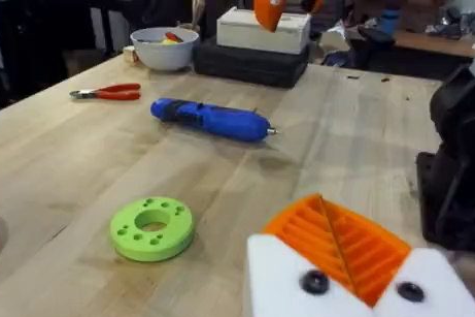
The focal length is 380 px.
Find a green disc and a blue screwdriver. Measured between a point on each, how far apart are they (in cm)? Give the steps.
Green disc: pixel (151, 226), depth ≈ 41.9 cm
Blue screwdriver: pixel (231, 123), depth ≈ 57.3 cm
Gap across the image ≈ 16.8 cm
Depth gap = 57.3 - 41.9 = 15.4 cm
Total distance = √(gap across the image² + depth gap²) = √(16.8² + 15.4²) = 22.8 cm
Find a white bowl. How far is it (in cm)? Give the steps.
Location: (165, 57)
Edge pixels: (135, 49), (192, 49)
Size in the image = 192 - 135 = 57 px
Actual size ≈ 12.1 cm
Depth = focal length × actual size / size in the image = 380 × 12.1 / 57 = 80.7 cm
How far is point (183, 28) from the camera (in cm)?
93.1
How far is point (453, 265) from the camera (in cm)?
39.1
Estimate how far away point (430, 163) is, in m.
0.533
